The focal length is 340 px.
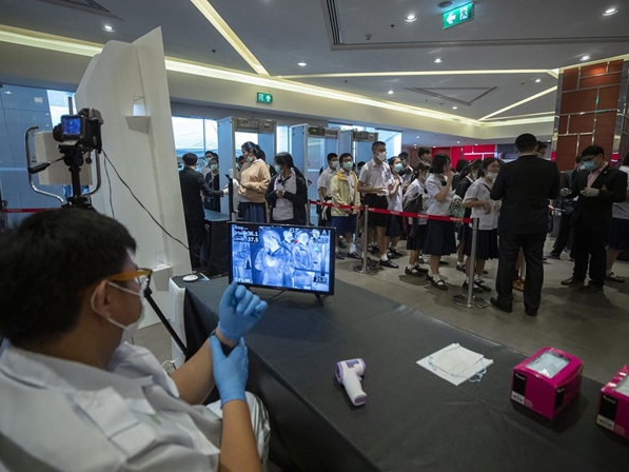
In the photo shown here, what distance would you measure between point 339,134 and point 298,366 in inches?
318

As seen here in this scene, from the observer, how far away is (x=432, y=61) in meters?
6.04

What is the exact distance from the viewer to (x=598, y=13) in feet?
13.6

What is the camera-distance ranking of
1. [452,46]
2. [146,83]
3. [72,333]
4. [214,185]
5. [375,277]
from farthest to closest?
1. [214,185]
2. [452,46]
3. [375,277]
4. [146,83]
5. [72,333]

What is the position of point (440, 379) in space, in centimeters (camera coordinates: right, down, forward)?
(40, 45, 107)

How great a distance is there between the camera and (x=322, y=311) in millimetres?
1585

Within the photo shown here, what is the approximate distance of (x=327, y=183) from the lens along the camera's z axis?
19.1 ft

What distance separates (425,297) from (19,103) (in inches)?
269

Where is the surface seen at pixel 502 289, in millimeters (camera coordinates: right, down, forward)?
(1841, 523, 3368)

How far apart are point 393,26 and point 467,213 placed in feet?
8.89

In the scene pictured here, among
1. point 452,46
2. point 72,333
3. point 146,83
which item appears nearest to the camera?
point 72,333

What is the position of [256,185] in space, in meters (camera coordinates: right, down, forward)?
(-0.77, -0.67, 4.53)

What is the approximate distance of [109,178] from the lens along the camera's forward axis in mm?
2709

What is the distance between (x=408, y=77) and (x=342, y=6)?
3.60 metres

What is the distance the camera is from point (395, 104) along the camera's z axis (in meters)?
10.5

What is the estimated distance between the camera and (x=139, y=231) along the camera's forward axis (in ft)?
9.45

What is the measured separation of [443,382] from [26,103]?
7.28 meters

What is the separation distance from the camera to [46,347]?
656mm

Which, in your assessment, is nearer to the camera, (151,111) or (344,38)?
(151,111)

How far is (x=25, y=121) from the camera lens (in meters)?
5.56

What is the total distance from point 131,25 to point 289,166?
2.88m

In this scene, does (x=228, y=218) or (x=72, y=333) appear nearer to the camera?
(x=72, y=333)
